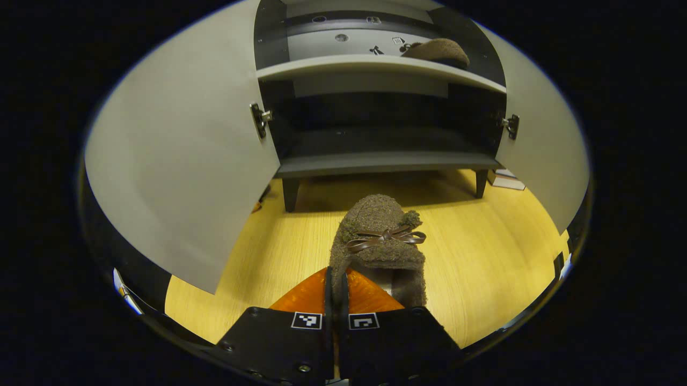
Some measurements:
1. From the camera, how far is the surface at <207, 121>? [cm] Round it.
11 cm
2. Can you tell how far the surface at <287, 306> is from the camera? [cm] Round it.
8 cm
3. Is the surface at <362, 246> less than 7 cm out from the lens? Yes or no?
no
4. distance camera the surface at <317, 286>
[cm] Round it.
11 cm
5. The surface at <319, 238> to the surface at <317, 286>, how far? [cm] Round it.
21 cm
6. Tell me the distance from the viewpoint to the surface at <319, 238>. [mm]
313 mm
